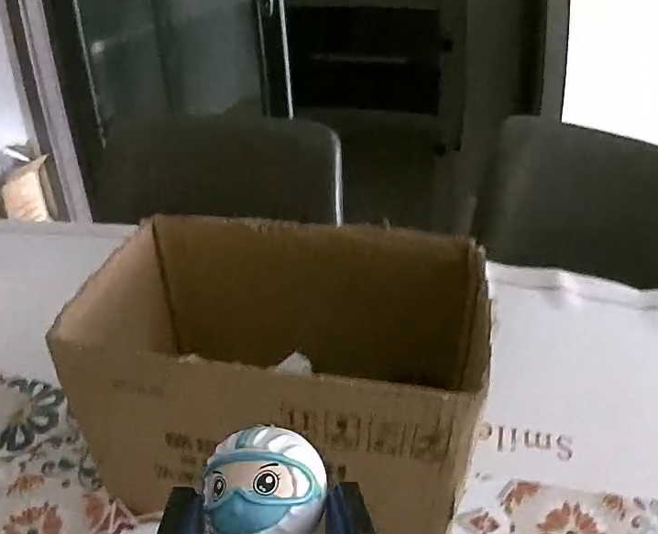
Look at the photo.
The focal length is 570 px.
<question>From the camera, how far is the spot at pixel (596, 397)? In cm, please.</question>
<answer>It's roughly 44.5 centimeters from the lens.</answer>
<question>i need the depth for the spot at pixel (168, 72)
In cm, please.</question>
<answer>Roughly 161.6 centimeters from the viewpoint.</answer>
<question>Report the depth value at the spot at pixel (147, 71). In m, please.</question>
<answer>Roughly 1.630 meters.</answer>
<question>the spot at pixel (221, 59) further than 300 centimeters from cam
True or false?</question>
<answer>false</answer>
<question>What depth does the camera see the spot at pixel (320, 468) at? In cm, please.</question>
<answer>Estimated at 11.1 centimeters.</answer>
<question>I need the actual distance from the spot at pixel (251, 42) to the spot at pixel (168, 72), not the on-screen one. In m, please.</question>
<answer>Looks like 0.296 meters.</answer>
